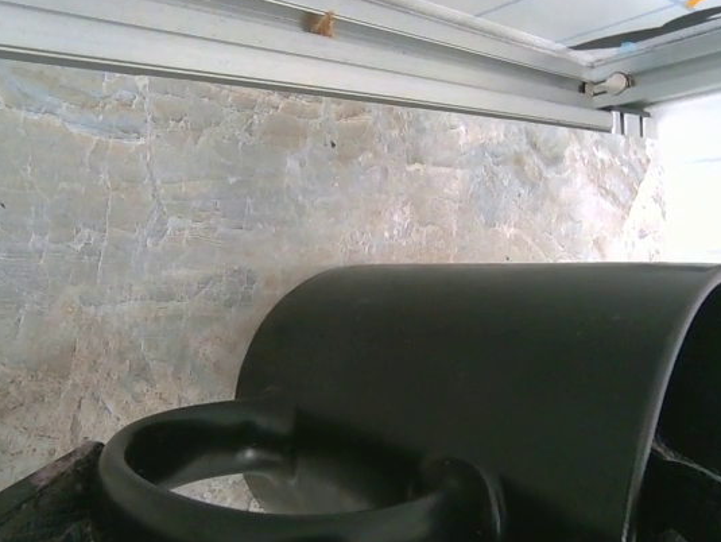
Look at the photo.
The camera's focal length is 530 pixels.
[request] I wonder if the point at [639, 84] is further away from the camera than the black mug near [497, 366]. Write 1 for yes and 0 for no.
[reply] 1
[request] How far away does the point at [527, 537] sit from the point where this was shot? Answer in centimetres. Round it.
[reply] Somewhere near 7 cm.
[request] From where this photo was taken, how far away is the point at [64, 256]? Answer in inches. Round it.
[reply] Roughly 4 in from the viewpoint.
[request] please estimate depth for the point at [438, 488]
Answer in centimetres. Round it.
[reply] 7 cm or so.
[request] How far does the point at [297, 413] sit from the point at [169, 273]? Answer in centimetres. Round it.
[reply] It comes to 4 cm.
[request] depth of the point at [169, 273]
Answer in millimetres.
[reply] 122 mm.
